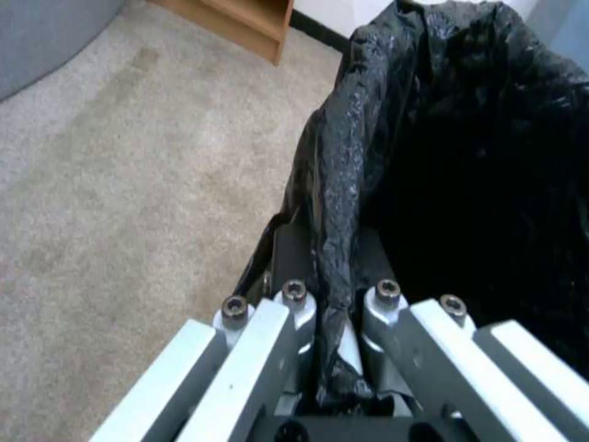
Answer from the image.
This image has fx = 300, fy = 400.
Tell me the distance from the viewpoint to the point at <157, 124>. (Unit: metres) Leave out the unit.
0.570
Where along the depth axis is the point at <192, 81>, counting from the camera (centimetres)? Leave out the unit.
69.5
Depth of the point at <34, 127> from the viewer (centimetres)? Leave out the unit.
46.3
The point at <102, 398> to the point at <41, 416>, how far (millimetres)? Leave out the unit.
50
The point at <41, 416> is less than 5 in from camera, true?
No.
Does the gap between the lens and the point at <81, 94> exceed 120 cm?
No.
